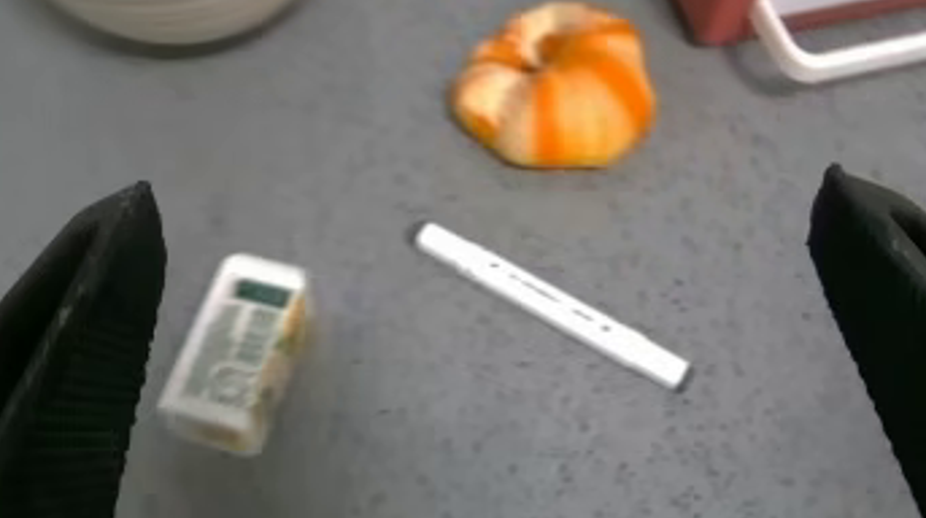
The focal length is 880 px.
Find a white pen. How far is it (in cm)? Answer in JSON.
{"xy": [576, 317], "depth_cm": 41.3}
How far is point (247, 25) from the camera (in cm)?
47.8
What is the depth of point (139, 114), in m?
0.492
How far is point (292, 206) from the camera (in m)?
0.461
